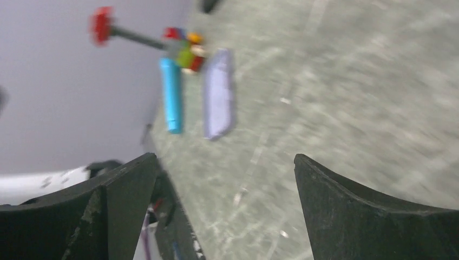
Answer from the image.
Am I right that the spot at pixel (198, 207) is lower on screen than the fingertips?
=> yes
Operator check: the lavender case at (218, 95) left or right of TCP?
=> left
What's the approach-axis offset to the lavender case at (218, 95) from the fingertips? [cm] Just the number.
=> 22.0
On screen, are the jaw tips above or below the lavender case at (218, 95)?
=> below
